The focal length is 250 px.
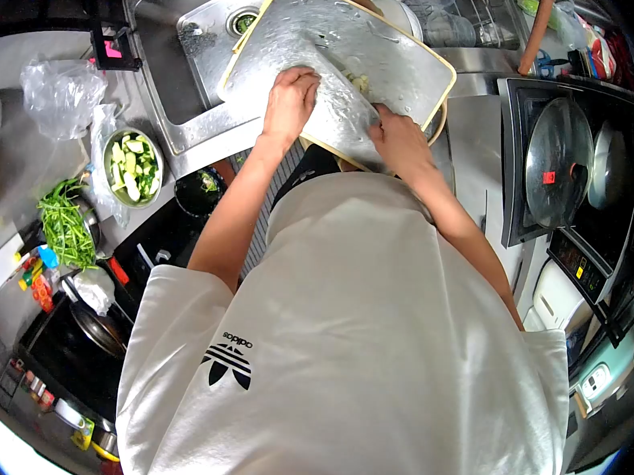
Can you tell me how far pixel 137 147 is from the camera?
0.408m

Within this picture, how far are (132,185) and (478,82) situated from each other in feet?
2.573

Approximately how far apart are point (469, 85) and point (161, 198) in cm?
119.0

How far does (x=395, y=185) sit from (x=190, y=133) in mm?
410

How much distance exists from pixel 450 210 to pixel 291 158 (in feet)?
1.369

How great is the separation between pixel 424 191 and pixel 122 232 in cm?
96.3

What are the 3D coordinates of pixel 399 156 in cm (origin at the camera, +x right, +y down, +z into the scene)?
(11.1, -10.8, 30.6)

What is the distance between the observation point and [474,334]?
166 millimetres

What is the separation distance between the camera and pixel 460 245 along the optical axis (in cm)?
28.0

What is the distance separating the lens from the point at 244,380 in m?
0.147

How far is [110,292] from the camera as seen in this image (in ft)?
2.079

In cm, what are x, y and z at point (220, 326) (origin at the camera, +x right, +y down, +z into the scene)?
(-7.9, 7.3, 18.4)

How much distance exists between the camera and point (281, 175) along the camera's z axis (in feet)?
2.001

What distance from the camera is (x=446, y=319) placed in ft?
0.569

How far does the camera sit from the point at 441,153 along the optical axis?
1.208m

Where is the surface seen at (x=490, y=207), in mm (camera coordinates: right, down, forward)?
(786, -136, 913)

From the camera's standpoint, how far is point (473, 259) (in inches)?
10.76
